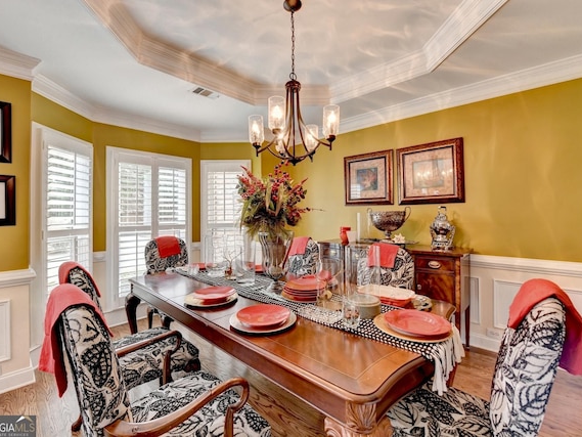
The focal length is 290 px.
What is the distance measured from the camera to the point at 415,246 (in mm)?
3101

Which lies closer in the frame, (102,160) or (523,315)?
(523,315)

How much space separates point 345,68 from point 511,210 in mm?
2096

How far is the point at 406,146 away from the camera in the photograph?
335 cm

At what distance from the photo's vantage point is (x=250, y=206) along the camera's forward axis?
1.88m

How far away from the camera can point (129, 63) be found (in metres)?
2.52

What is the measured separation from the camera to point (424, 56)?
101 inches

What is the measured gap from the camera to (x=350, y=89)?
3.15m

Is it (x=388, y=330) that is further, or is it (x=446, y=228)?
(x=446, y=228)

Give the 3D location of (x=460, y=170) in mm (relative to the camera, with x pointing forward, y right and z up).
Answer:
(2967, 1750, 495)

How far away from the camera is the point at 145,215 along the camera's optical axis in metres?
3.96

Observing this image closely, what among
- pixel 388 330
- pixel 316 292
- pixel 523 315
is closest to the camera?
pixel 523 315

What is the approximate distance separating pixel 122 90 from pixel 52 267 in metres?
1.90

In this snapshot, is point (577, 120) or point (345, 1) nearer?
point (345, 1)

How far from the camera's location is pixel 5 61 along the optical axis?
2.35 m

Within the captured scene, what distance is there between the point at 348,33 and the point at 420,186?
5.74ft

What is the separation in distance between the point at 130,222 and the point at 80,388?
319 centimetres

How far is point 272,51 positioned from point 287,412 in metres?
2.88

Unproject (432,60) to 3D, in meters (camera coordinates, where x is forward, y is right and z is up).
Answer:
(2.48, 1.21, 1.35)

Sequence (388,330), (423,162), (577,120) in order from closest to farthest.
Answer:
(388,330), (577,120), (423,162)

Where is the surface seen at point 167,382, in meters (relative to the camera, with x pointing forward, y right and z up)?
(1.75, -0.73, -0.96)

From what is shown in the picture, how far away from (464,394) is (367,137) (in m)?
2.99

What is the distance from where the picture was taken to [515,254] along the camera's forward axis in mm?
2693
